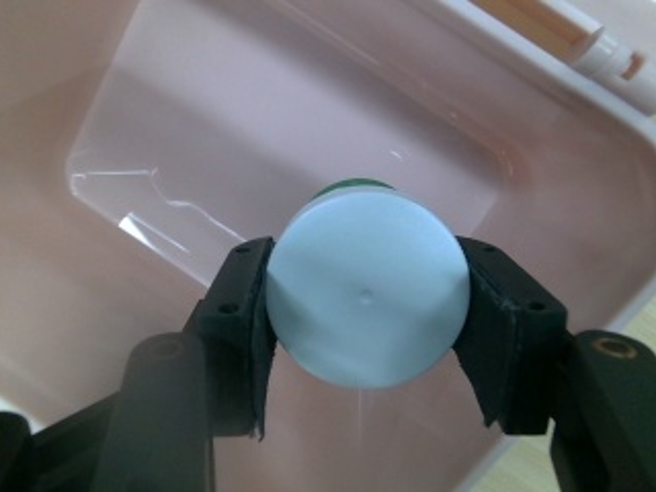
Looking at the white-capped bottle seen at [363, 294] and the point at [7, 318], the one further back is the point at [7, 318].
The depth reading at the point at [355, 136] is nine inches.
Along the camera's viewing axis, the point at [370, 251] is three inches out.
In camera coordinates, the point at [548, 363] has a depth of three inches.
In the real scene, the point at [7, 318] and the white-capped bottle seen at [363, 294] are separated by six inches, point to point.
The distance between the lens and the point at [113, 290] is eight inches.
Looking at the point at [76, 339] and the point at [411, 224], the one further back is the point at [76, 339].
